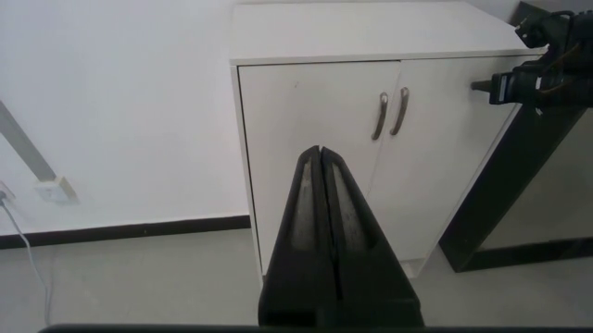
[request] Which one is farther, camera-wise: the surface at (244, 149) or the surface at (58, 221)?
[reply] The surface at (58, 221), by depth.
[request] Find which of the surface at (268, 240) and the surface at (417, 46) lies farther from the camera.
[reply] I think the surface at (268, 240).
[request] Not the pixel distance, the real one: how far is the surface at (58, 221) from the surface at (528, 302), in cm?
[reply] Estimated: 161.8 cm.
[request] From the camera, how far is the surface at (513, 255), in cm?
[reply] I'd estimate 105.8 cm.
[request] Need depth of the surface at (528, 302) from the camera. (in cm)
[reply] Around 102.9 cm.
